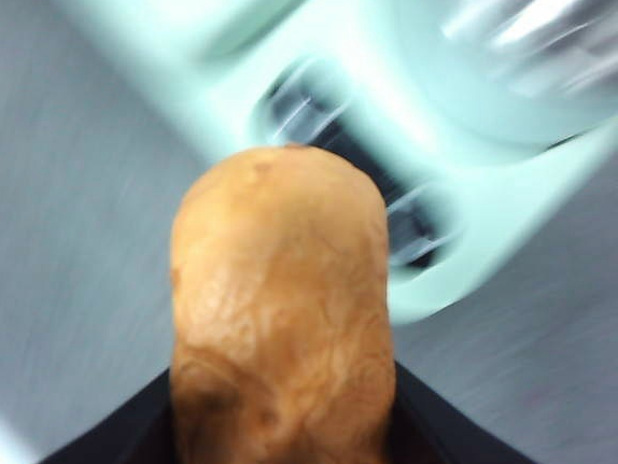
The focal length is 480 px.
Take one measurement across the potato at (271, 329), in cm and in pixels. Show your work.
Real size ~ 4.1 cm
Edge pixels: (176, 329), (389, 329)
Size in pixels = 389 - 176 = 213 px
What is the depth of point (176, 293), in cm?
9.2
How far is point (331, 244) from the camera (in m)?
0.086
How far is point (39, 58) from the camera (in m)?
0.317
